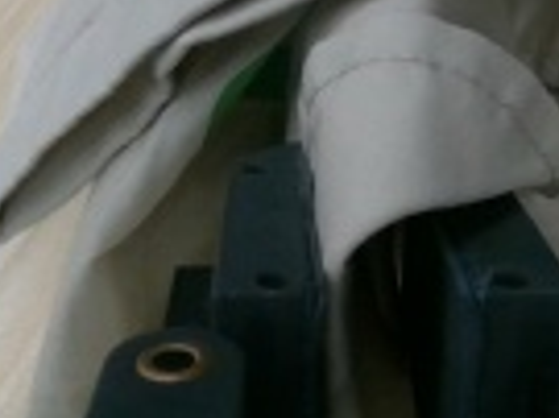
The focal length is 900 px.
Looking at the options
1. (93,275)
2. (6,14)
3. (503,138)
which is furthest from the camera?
(6,14)

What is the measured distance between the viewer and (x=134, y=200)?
10.9 centimetres

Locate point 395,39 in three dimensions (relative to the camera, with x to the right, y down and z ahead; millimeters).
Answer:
(11, -16, 85)

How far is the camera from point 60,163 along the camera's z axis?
0.121 metres

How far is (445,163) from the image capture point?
8.1 cm

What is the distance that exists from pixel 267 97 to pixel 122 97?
1.8 cm

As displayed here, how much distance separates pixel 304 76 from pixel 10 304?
14.3 centimetres

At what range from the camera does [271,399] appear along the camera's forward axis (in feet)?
0.244

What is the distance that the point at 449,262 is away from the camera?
0.078m

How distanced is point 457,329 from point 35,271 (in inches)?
6.17

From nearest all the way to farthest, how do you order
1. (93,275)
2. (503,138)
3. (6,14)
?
(503,138), (93,275), (6,14)

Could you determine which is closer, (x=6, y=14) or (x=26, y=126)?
(x=26, y=126)

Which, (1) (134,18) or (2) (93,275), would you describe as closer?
(1) (134,18)

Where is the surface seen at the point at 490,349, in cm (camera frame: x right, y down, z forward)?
(1.7, 1.1, 7.2)

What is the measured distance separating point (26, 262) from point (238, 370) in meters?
0.158

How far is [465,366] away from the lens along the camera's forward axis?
2.90 inches

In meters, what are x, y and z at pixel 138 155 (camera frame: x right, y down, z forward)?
(-0.017, -0.006, 0.106)

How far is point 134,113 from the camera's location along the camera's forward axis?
0.341 ft

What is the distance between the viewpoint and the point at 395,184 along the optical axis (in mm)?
78

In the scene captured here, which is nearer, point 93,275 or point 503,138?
point 503,138

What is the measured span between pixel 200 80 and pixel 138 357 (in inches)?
1.56

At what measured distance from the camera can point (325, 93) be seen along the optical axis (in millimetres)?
86
